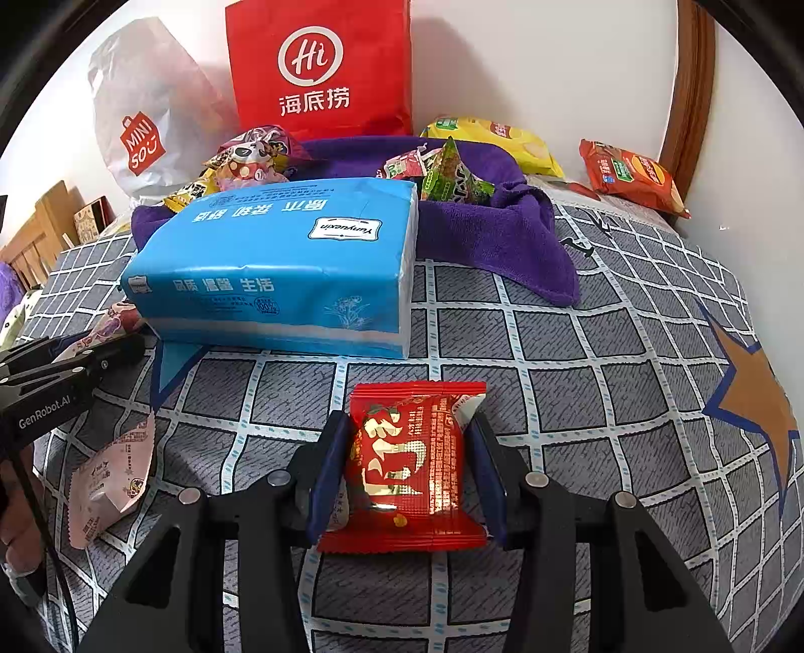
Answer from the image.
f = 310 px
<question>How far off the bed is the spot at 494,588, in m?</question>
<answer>0.000 metres.</answer>
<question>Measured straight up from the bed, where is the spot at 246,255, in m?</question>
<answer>0.055 metres.</answer>
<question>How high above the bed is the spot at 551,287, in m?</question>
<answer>0.000 metres.</answer>
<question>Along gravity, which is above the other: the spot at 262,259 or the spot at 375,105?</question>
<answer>The spot at 375,105.</answer>
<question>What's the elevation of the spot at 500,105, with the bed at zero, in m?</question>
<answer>0.074 metres.</answer>
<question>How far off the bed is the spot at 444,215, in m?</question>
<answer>0.031 metres.</answer>
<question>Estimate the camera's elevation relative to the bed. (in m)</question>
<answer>0.116 metres.</answer>
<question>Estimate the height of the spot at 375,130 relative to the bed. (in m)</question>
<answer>0.042 metres.</answer>
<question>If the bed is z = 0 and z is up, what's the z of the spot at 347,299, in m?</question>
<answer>0.040 metres.</answer>
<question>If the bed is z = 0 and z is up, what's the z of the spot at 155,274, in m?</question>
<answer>0.053 metres.</answer>
